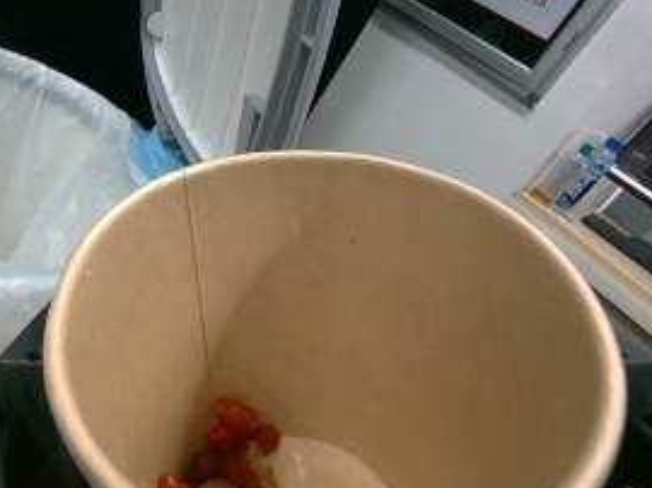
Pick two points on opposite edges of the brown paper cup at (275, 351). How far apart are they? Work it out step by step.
Physical size ~ 7.3 cm
Opposite edges: (44, 351), (616, 351)
Size in pixels = 616 - 44 = 572 px
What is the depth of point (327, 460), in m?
0.14
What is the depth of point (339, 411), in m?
0.14
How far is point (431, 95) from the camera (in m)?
1.49
